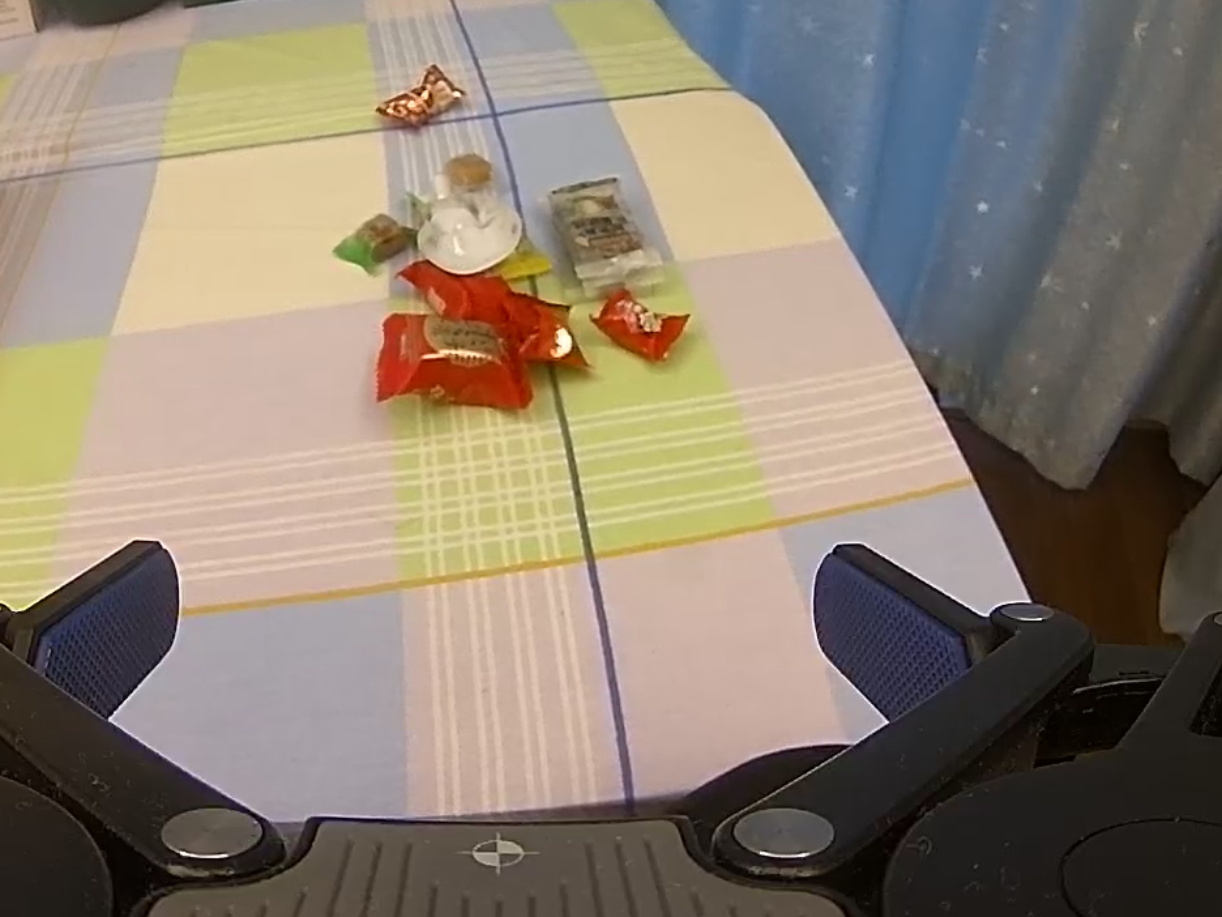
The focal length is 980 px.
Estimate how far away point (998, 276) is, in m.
1.235
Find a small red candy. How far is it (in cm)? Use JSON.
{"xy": [640, 329], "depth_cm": 44.5}
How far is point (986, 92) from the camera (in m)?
1.087
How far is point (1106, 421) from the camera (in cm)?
118.0
